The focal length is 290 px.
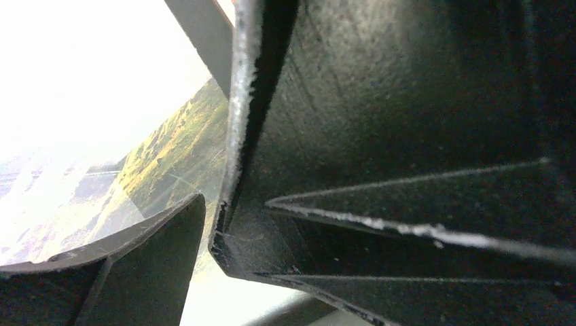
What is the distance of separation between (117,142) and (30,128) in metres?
0.07

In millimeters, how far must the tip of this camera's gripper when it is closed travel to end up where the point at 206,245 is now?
63

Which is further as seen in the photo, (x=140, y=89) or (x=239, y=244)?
(x=140, y=89)

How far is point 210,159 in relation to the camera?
169mm

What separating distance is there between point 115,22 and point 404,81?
0.20m

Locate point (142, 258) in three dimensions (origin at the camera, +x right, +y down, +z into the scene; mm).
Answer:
(-45, 28, 87)

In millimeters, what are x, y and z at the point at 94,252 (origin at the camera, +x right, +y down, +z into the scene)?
(-54, 24, 79)

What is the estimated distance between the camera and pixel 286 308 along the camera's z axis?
16.8 centimetres

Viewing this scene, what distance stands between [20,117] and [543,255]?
0.864 feet

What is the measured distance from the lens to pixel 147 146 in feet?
0.58

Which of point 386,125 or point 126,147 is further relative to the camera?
point 126,147

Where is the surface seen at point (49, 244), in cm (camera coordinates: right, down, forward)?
(-16.1, 5.4, 19.3)

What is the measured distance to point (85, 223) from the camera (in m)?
0.19

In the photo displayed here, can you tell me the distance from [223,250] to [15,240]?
0.689 ft

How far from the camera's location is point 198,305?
17.8 centimetres

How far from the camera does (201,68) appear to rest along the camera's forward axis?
0.17 m

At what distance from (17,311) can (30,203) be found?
189 millimetres

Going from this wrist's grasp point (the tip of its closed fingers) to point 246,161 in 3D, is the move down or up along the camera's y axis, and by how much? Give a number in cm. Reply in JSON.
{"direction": "up", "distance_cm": 1.9}

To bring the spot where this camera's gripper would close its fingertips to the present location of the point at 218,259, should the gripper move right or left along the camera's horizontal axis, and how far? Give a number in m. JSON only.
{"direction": "left", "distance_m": 0.019}

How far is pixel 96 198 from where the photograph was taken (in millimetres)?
184

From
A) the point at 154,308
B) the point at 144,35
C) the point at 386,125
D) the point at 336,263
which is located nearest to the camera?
the point at 386,125

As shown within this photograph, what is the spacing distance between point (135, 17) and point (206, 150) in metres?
0.09

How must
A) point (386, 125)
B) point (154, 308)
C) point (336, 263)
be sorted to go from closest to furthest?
point (386, 125) < point (336, 263) < point (154, 308)

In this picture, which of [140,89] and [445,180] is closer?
[445,180]

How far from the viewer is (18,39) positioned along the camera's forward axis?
0.613 feet

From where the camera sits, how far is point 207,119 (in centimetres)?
16.8

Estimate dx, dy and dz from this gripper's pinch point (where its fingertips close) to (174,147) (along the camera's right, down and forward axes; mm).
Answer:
(-67, -29, 23)
